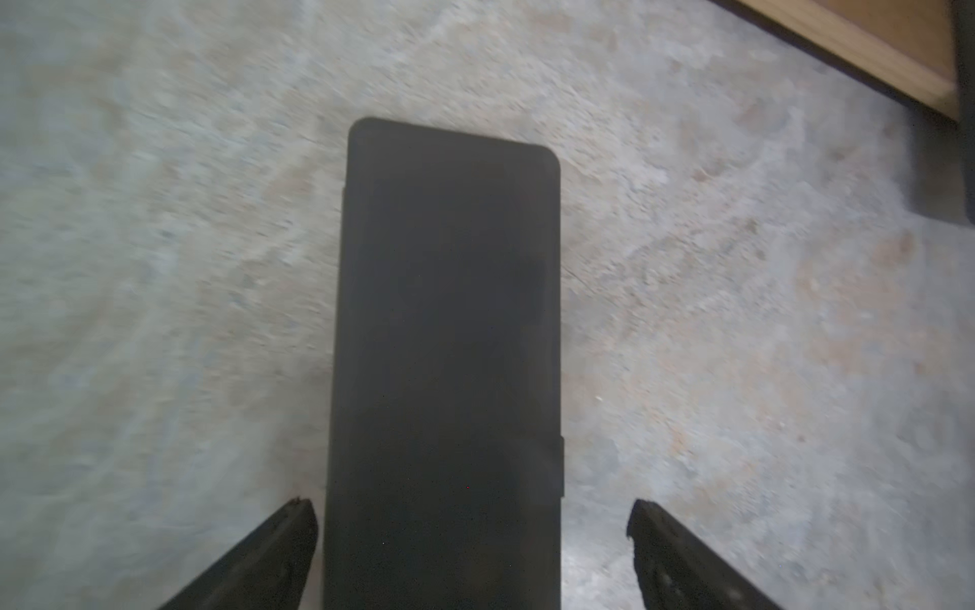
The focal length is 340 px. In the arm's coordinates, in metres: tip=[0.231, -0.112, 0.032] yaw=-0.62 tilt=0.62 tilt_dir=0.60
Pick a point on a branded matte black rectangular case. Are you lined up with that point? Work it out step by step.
Branded matte black rectangular case: pixel (445, 439)
Spot straight below the gripper: (469, 501)
Gap right in the image ~ -0.008 m
Gap up in the image ~ 0.018 m
Image right, in the arm's axes = (cos(yaw), sin(yaw)) = (cos(-0.62), sin(-0.62)) = (0.814, -0.581)
Image up, in the arm's axes = (-sin(yaw), cos(yaw)) = (0.581, 0.814)
Move = gap right * image right + gap up * image up = -0.008 * (0.814, -0.581) + 0.018 * (0.581, 0.814) = (0.004, 0.019) m
New position = tip + move = (0.231, -0.112) + (0.004, 0.019) = (0.235, -0.093) m
Distance to move = sqrt(0.004**2 + 0.019**2) = 0.019 m
Lined up (within 0.02 m)? 0.019 < 0.02, so yes
